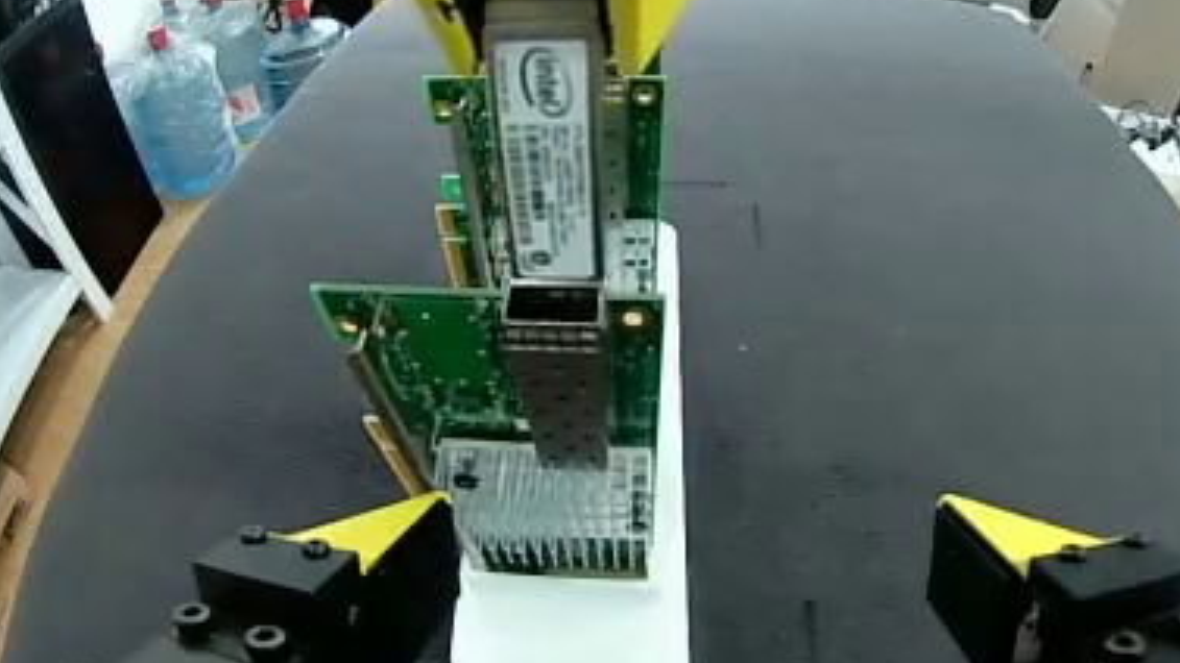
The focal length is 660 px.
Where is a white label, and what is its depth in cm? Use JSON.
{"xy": [539, 76], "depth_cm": 8.4}
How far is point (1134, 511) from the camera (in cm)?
23.5
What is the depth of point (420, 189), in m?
0.36
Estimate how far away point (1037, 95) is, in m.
0.51
